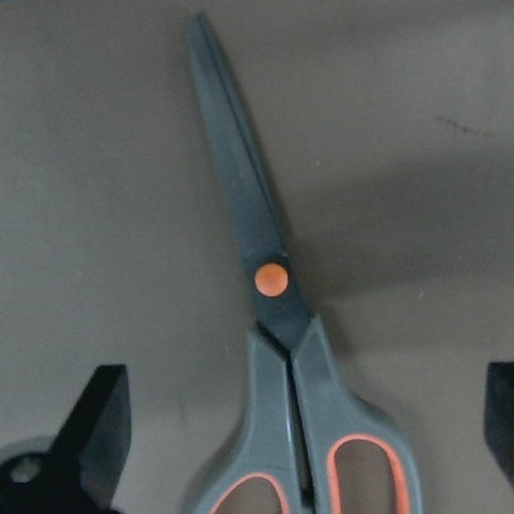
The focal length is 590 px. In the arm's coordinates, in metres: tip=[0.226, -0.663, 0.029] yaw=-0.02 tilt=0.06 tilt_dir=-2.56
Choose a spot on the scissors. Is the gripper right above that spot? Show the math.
Scissors: pixel (303, 413)
Where the gripper would land: (300, 385)
Offset right in the picture: about 0.001 m
Offset up in the picture: about -0.010 m
Picture right, in the arm's axes = (cos(yaw), sin(yaw)) = (cos(-0.02), sin(-0.02)) = (1.000, -0.020)
Picture up, in the arm's axes = (-sin(yaw), cos(yaw)) = (0.020, 1.000)
Move = offset right * picture right + offset up * picture up = 0.001 * (1.000, -0.020) + (-0.010) * (0.020, 1.000) = (0.001, -0.010) m
New position = tip + move = (0.226, -0.663) + (0.001, -0.010) = (0.227, -0.673) m
Distance to move = sqrt(0.001^2 + (-0.010)^2) = 0.010 m
Lined up (within 0.02 m)? 0.010 < 0.02, so yes
